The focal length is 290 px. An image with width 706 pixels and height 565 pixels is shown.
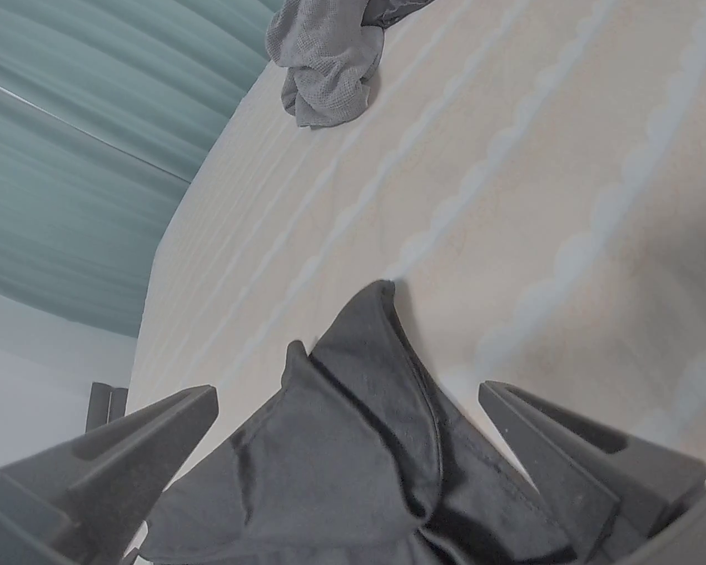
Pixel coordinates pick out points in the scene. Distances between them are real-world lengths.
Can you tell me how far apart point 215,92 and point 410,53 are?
1351mm

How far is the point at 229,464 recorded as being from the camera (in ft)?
0.797

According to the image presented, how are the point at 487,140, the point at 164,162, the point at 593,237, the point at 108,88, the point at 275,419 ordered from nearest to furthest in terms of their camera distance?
the point at 593,237 → the point at 487,140 → the point at 275,419 → the point at 108,88 → the point at 164,162

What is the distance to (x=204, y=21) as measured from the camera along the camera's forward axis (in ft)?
2.919

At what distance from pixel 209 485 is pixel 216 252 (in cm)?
36.1

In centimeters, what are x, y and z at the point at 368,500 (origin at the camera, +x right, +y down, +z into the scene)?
(0.9, 11.5, 13.4)

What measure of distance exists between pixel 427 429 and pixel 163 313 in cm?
80.4

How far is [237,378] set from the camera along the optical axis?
0.960 ft

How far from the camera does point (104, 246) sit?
4.952ft

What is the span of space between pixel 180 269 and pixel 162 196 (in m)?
1.087

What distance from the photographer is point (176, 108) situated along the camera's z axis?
112.4cm

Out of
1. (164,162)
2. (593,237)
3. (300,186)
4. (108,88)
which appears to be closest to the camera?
(593,237)

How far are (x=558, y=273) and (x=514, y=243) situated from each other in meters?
0.028

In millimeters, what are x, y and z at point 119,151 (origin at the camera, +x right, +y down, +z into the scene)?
(-1251, -664, 1155)

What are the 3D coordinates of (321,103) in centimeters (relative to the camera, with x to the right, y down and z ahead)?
(-3.2, -18.5, 26.4)

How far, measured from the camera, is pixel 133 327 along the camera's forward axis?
211.9 centimetres

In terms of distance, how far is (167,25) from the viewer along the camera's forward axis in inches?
32.81

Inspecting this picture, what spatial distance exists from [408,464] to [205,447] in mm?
286

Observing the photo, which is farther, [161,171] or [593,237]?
[161,171]

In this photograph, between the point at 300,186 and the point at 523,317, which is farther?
the point at 300,186

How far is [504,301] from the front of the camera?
136mm

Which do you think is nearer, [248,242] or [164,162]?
[248,242]

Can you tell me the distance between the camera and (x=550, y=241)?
125 mm
